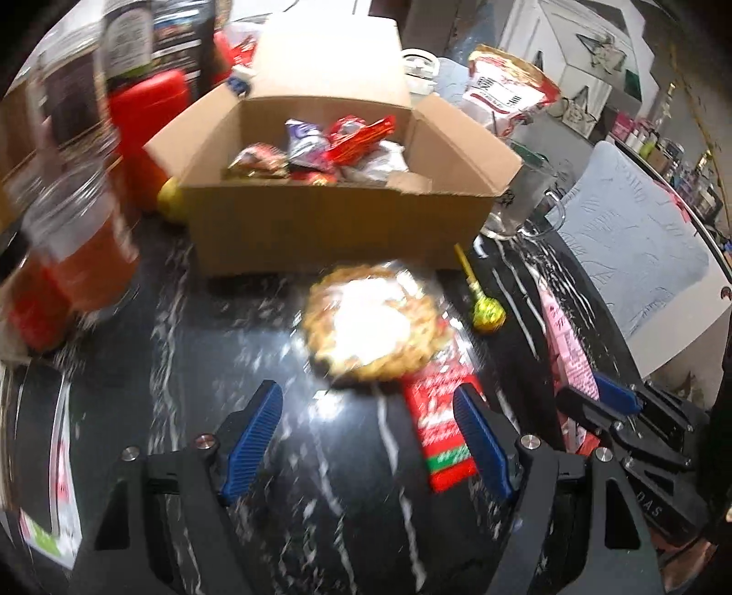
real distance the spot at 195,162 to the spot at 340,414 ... 205 millimetres
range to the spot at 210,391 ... 157 millimetres
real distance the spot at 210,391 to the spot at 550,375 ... 273 millimetres
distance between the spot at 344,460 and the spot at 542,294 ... 159 millimetres
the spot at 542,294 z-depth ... 153 millimetres
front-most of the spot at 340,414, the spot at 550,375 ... the spot at 340,414
